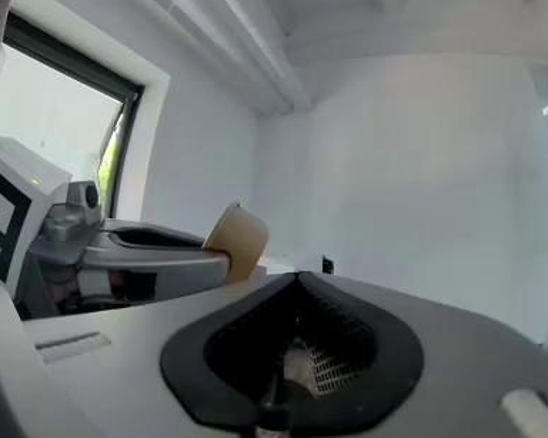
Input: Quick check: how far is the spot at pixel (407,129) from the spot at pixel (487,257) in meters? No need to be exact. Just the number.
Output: 1.1
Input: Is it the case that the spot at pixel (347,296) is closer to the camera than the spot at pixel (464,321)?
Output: no
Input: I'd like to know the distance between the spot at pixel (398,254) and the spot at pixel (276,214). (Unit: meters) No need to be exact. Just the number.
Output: 1.0
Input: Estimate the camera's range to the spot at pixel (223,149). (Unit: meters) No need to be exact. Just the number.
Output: 1.5
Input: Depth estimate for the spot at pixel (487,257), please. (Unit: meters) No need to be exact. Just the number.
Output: 1.1
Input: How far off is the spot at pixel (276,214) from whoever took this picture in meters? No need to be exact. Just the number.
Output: 1.8
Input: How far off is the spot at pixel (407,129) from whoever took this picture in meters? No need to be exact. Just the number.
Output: 1.3
